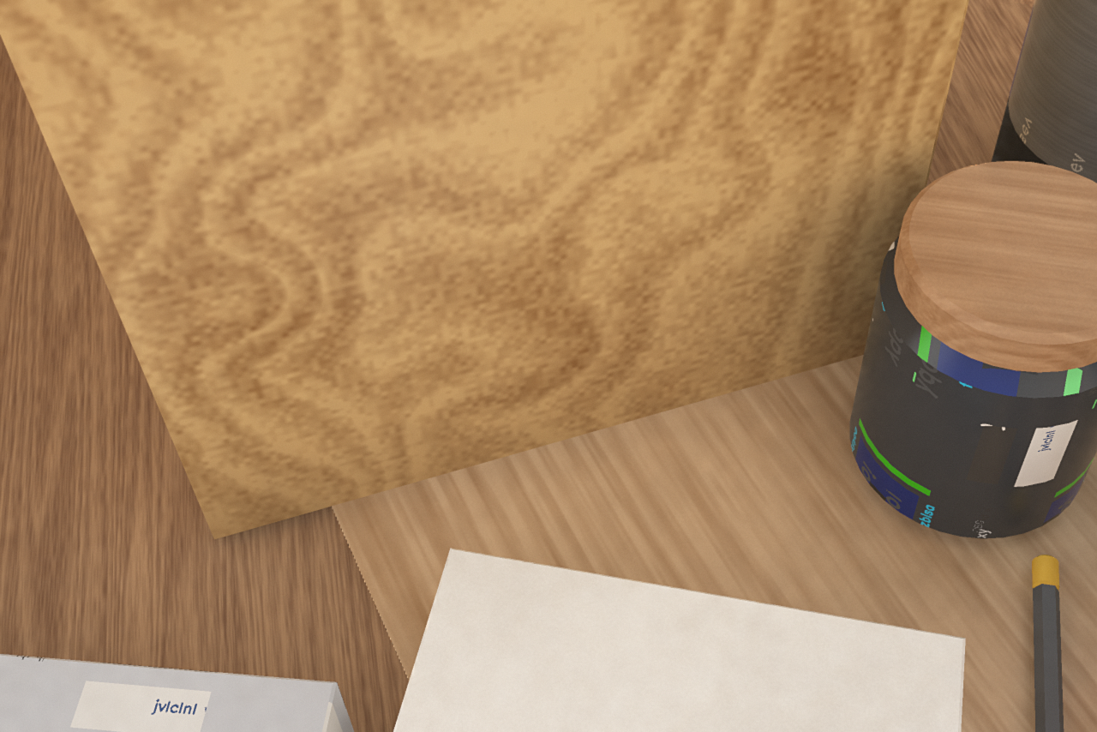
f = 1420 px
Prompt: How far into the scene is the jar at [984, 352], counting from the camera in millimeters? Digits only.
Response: 362

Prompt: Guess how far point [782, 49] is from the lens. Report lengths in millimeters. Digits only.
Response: 357

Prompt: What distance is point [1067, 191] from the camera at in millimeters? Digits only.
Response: 383

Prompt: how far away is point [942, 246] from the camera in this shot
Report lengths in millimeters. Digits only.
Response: 373

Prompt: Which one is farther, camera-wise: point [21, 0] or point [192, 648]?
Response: point [192, 648]

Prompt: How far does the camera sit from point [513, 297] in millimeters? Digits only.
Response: 395

